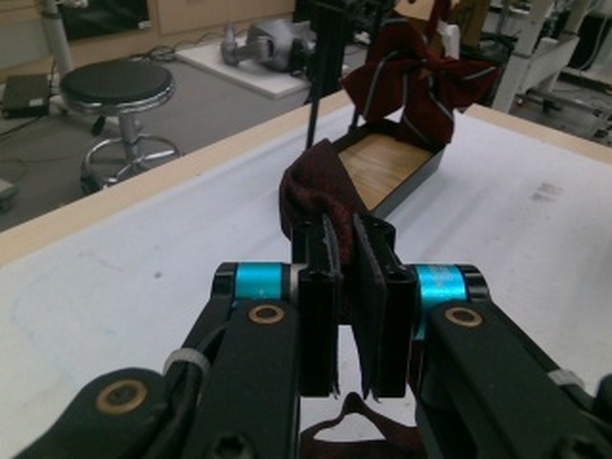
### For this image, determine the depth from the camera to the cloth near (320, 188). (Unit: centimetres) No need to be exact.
12 centimetres

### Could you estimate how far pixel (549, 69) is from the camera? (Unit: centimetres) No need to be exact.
221 centimetres

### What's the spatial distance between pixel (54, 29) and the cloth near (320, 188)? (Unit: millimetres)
1928 millimetres

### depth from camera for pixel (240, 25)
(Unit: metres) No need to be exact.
2.94 metres

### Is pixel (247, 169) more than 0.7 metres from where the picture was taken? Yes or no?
no

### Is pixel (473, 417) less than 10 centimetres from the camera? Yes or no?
yes

